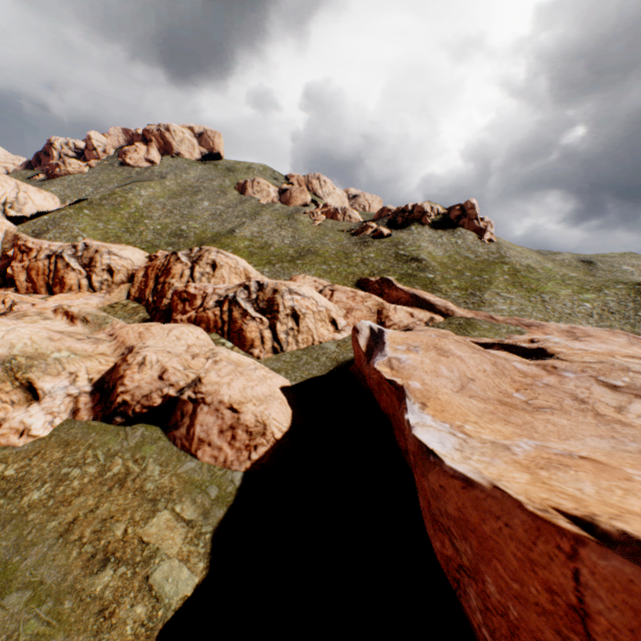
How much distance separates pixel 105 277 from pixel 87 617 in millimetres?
43291

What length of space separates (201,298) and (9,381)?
16794 millimetres

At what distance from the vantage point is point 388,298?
43.2m

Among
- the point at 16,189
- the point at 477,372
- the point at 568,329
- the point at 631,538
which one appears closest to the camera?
the point at 631,538

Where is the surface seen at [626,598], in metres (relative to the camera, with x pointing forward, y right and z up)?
(5.81, 5.55, -5.04)

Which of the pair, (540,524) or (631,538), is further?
(540,524)

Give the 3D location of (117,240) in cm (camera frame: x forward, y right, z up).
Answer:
(6612, -4184, 1643)

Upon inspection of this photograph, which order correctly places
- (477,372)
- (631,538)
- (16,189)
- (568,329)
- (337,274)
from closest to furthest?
(631,538) < (477,372) < (568,329) < (337,274) < (16,189)

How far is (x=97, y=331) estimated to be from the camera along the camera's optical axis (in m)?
33.8

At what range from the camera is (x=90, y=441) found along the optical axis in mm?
20250

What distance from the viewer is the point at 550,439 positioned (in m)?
12.0

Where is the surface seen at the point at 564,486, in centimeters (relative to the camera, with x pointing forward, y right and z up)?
(840, 639, -434)

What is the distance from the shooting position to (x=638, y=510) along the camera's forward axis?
295 inches

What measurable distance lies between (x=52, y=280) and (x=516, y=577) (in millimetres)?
55779

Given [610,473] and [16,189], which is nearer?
[610,473]

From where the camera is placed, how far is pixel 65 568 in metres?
13.8

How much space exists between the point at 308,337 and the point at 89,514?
71.4ft

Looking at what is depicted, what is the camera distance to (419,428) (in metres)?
11.4

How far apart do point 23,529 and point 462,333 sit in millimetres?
35208

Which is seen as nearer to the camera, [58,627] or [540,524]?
[540,524]

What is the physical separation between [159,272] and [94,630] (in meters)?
38.2

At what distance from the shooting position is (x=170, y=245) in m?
65.8

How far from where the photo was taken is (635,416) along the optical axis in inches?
558
